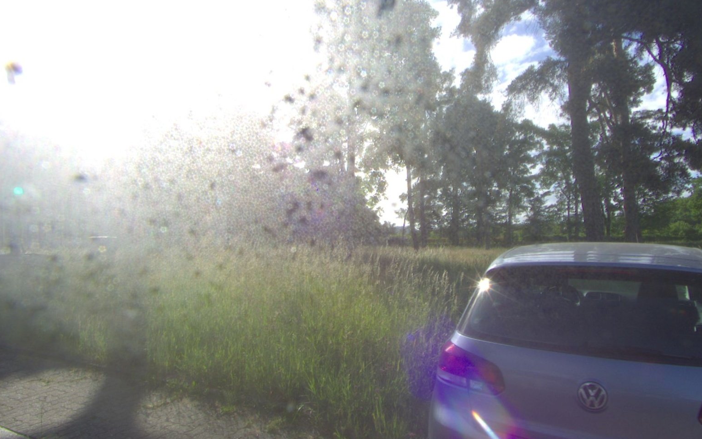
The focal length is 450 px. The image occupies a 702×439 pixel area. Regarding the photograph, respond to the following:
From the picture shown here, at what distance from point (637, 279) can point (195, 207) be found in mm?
28874

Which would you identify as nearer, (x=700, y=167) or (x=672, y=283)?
(x=672, y=283)

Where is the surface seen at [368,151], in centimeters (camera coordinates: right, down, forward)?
(94, -337, 2360)

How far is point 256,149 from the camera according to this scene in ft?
70.2

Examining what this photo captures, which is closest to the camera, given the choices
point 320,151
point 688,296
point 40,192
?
point 688,296

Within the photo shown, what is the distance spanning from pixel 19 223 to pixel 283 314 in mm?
69318

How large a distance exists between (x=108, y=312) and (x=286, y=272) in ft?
8.33

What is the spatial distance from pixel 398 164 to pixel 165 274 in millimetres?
14915

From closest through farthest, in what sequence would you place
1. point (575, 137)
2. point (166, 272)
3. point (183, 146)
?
point (166, 272)
point (575, 137)
point (183, 146)

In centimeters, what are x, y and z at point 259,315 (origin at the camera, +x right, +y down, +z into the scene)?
(-102, 104, 499)

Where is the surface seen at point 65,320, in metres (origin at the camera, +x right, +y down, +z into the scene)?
(-3.97, 1.35, 6.25)

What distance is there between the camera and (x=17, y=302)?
709cm

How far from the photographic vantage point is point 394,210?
5198cm

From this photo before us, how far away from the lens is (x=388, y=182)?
22.4 m

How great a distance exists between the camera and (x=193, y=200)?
27.8m

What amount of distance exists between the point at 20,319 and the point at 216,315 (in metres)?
3.95

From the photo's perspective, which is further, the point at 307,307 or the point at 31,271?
the point at 31,271

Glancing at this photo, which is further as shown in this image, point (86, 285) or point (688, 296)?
point (86, 285)

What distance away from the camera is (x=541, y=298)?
2404 millimetres

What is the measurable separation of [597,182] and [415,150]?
10.3 m

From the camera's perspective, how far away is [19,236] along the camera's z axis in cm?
5966

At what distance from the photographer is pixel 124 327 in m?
5.73

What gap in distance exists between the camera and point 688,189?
6662mm
